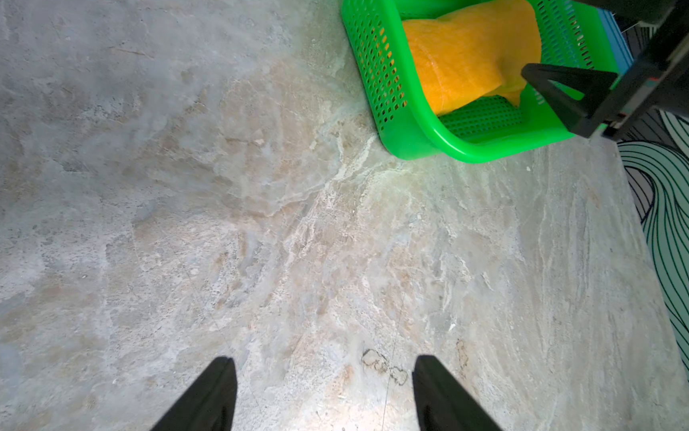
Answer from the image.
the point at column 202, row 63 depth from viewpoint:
9.3 inches
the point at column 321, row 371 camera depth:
9.4 inches
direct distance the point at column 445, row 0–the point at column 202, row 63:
13.3 inches
